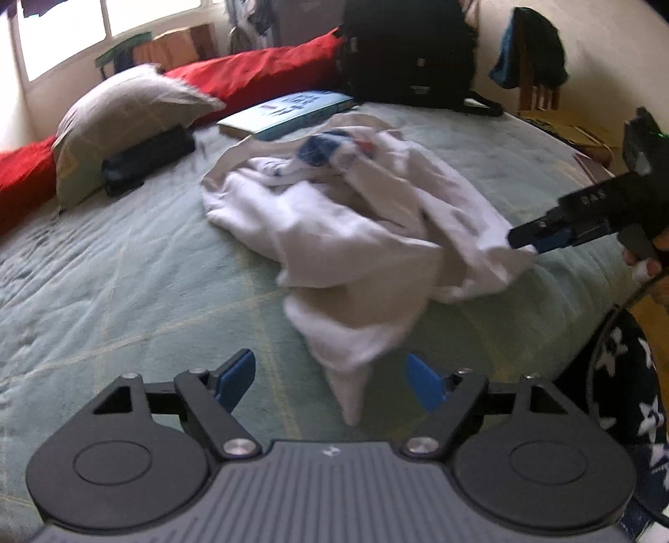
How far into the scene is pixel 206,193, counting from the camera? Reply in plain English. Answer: Seen from the camera, pixel 206,193 lies at a depth of 38.3 centimeters.
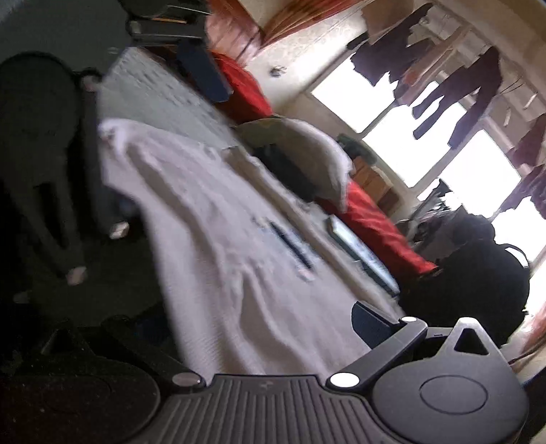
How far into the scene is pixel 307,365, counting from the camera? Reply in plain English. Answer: Seen from the camera, pixel 307,365 lies at a depth of 17.6 centimeters.
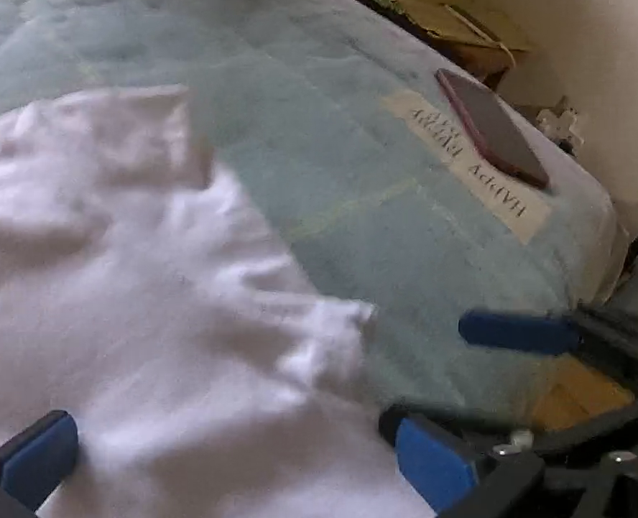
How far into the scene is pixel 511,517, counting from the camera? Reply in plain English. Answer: Seen from the camera, pixel 511,517 lies at a depth of 8.1 centimeters.
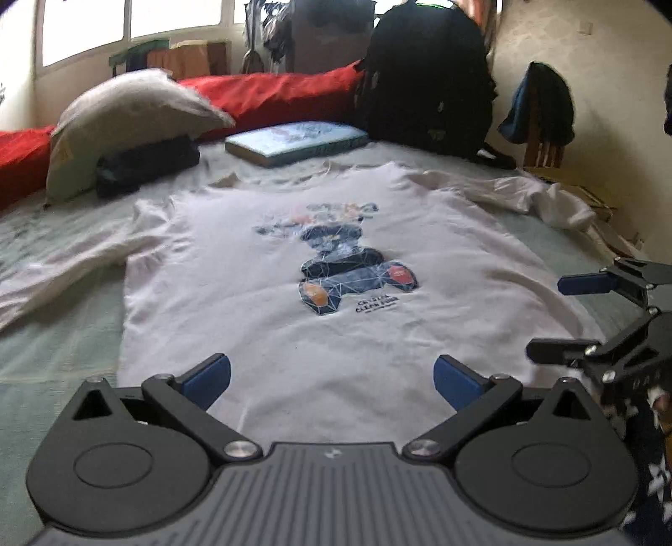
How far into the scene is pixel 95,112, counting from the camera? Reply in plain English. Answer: Seen from the camera, pixel 95,112 lies at a depth of 47.1 centimeters.
